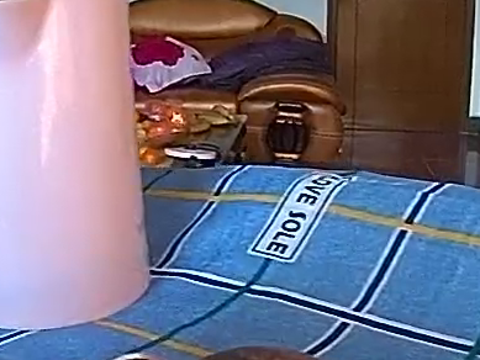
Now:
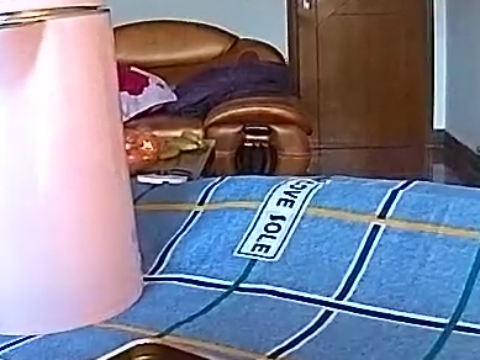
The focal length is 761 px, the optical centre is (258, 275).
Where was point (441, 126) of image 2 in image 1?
[477, 113]
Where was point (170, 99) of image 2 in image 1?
[204, 71]
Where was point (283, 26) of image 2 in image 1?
[322, 4]
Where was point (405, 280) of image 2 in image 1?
[429, 294]
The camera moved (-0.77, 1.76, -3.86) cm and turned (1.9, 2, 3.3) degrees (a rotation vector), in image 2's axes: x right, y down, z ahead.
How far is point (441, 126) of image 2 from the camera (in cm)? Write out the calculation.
In image 1: (477, 113)
Lens distortion: too large to triangulate
Depth ~ 455.0 cm
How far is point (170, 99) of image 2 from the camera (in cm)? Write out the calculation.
In image 1: (204, 71)
Lens distortion: too large to triangulate
Depth ~ 358.1 cm
